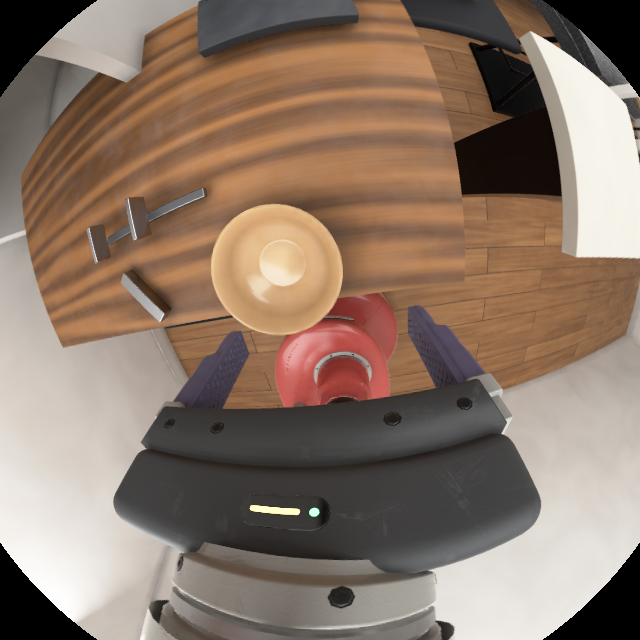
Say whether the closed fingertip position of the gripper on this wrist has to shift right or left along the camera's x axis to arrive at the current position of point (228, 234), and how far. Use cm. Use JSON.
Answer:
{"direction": "left", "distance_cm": 8.6}

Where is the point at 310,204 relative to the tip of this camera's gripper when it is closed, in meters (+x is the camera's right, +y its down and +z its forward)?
(-0.012, -0.126, 0.068)

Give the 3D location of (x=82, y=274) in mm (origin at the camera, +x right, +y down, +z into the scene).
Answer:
(-424, -81, 260)

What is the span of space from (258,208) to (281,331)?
0.386 ft

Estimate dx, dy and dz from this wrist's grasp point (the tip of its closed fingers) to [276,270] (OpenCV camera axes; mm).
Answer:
(-49, -61, 94)

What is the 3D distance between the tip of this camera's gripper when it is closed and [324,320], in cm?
46.2

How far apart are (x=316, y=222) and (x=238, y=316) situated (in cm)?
11.8

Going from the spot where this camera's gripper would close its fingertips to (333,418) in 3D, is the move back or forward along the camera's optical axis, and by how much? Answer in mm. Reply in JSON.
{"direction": "back", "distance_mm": 93}

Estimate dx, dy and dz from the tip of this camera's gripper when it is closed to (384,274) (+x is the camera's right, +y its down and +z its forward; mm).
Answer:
(69, -58, 97)

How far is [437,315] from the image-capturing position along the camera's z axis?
1039 mm

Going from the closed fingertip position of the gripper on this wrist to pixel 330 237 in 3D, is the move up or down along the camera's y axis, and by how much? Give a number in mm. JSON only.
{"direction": "up", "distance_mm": 76}

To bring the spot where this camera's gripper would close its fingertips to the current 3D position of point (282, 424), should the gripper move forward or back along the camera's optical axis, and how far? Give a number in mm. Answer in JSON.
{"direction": "back", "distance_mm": 93}

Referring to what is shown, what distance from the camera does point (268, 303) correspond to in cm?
25.2

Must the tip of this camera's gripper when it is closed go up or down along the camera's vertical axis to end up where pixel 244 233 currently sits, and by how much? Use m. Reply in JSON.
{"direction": "up", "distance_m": 0.094}

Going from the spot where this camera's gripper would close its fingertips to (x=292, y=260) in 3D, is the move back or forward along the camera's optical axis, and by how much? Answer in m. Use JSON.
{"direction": "forward", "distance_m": 0.088}

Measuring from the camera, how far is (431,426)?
4.9 centimetres

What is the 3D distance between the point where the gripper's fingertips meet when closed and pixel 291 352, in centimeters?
50.0

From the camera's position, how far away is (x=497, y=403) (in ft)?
0.201

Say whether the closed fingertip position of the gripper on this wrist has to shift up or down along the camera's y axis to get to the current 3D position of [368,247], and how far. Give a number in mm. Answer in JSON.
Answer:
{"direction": "up", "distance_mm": 85}

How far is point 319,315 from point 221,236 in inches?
4.61
